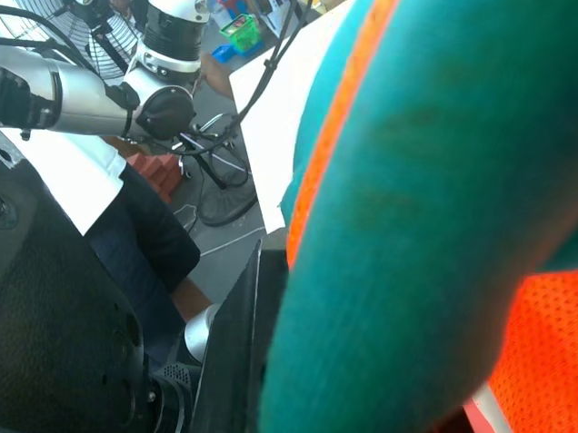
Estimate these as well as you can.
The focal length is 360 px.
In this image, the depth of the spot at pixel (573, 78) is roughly 59 millimeters.
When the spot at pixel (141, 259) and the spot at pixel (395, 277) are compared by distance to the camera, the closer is the spot at pixel (395, 277).
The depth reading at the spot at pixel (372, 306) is 62 millimeters.
